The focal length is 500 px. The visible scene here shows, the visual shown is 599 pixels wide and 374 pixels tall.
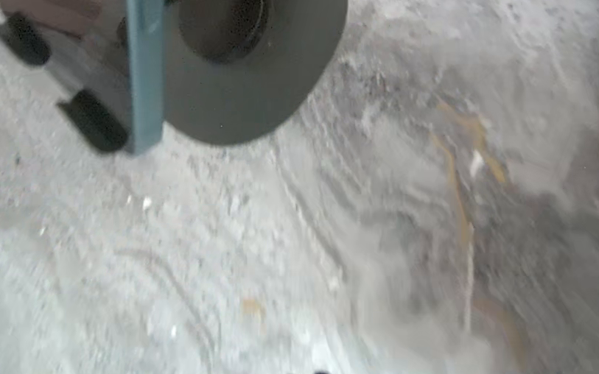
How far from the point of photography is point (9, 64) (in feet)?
0.67

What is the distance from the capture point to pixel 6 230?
196 mm

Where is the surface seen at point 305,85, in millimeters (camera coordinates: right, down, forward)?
(2, -33, 162)

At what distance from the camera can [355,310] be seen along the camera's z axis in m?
0.15

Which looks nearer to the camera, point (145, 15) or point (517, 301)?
point (145, 15)

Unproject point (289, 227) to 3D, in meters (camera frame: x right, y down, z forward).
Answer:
(-0.004, 0.011, 0.162)

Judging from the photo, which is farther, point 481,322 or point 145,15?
point 481,322

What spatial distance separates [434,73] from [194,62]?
0.275ft

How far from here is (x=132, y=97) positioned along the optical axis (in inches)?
4.06

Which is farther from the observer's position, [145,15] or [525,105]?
[525,105]

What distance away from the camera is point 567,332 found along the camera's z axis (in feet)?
0.45

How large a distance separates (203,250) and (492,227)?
0.300 ft

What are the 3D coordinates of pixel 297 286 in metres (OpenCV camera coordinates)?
(-0.001, 0.028, 0.160)

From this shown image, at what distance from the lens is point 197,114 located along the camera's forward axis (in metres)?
0.17

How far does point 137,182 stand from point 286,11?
0.257 ft

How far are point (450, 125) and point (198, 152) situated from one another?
0.279ft

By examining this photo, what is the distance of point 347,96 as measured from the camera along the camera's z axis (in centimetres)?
15.8

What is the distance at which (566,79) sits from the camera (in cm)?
13.9

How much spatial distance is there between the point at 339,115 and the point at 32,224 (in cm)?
12.4

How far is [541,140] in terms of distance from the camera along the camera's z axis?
14.0 centimetres
